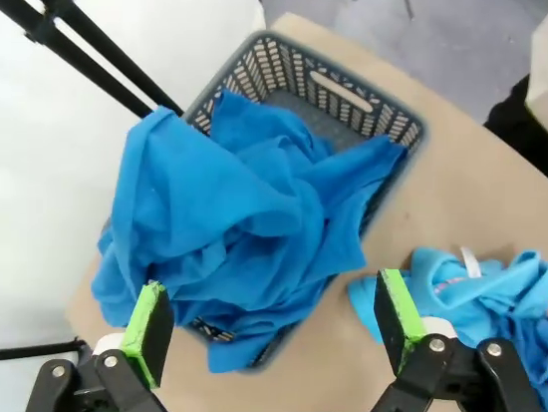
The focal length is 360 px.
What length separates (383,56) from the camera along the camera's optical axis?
4.549 feet

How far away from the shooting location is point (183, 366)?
0.45 meters

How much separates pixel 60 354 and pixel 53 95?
44.52 inches

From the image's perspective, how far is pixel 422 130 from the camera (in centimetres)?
32.8

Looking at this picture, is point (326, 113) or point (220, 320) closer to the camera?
point (220, 320)

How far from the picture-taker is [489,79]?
4.224 ft

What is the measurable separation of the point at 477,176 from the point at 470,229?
2.87 inches

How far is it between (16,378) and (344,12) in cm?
201.3

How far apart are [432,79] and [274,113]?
4.010 feet

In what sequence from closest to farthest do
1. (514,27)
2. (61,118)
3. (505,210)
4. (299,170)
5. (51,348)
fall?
(299,170), (505,210), (61,118), (51,348), (514,27)

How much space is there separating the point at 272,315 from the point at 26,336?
1118mm

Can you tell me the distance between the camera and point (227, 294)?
0.870ft

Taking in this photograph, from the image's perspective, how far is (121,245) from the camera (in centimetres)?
20.0

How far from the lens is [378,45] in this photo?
140.0 centimetres

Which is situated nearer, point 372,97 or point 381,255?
point 372,97

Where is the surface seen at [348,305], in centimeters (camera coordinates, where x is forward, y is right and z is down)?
(43.0, 9.1, 12.3)

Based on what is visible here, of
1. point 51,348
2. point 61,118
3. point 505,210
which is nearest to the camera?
point 505,210

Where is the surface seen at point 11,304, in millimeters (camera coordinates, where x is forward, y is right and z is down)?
(769, -710, 265)

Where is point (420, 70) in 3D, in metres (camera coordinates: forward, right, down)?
(1.347, 0.608, -0.563)

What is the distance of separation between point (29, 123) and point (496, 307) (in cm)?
74.8

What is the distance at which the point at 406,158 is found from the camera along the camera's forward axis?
13.36 inches

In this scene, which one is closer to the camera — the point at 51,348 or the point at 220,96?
the point at 220,96

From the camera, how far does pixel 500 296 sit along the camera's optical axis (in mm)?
329
